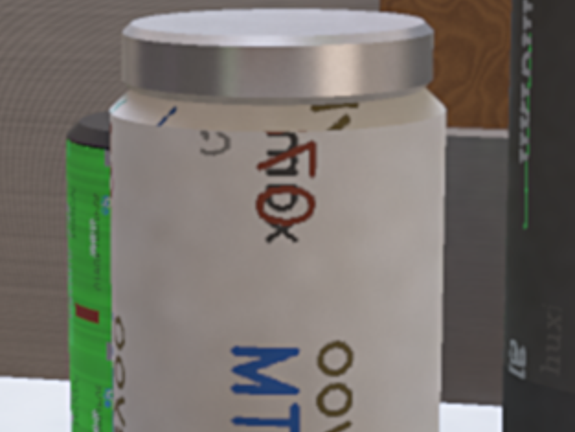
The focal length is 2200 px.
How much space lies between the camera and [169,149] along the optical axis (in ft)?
1.58

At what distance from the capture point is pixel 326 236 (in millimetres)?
479

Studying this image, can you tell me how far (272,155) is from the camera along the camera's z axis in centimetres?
47.4

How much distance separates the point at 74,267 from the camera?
66.2 centimetres

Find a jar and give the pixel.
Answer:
(276,352)

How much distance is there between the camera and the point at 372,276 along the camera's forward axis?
1.592ft

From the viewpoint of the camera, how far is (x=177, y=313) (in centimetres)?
48.7

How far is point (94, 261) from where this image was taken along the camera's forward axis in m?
0.65

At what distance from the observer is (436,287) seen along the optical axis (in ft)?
1.66

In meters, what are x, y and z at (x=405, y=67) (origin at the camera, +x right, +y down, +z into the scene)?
(0.026, -0.033, 0.488)
